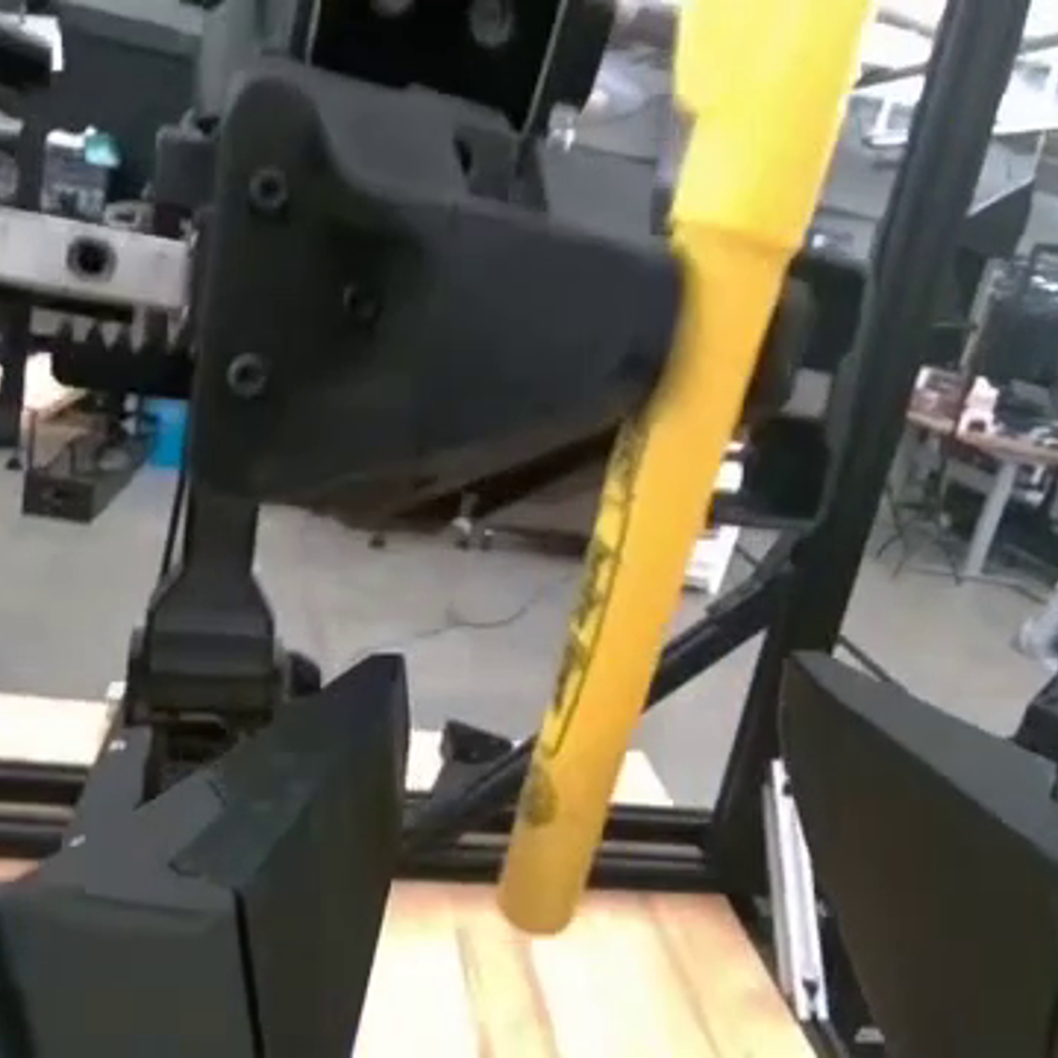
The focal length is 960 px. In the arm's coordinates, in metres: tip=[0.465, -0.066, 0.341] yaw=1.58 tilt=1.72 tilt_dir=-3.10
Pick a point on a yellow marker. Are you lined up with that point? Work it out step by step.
Yellow marker: pixel (765, 48)
Where the gripper would land if it went straight down: below the picture
Offset right in the picture ≈ -0.002 m
Offset up in the picture ≈ -0.018 m, ignoring height (the point only appears above the landing spot because of the viewpoint)
Picture right, in the arm's axes = (cos(yaw), sin(yaw)) = (cos(1.58), sin(1.58)) = (-0.009, 1.000)
Picture up, in the arm's axes = (-sin(yaw), cos(yaw)) = (-1.000, -0.009)
Move = offset right × picture right + offset up × picture up = -0.002 × (-0.009, 1.000) + (-0.018) × (-1.000, -0.009) = (0.018, -0.002) m
New position = tip + move = (0.465, -0.066) + (0.018, -0.002) = (0.483, -0.068) m
Distance to move = √(0.018² + (-0.002)²) = 0.018 m
Lined up (within 0.02 m)? 0.018 < 0.02, so yes
